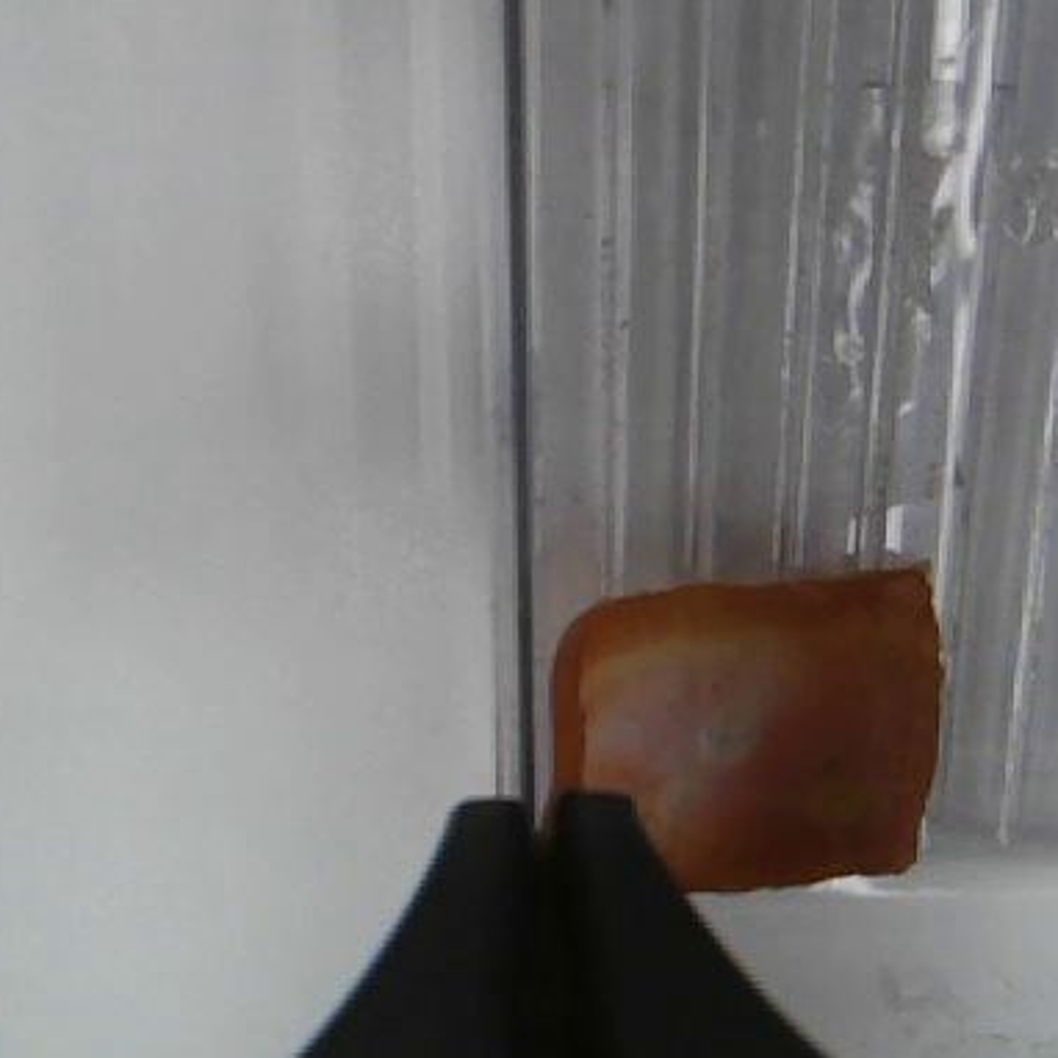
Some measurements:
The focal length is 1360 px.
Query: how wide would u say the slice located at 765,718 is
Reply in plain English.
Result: It measures about 5.0 cm.
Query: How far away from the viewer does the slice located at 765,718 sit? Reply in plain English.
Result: The depth is 17.9 cm.
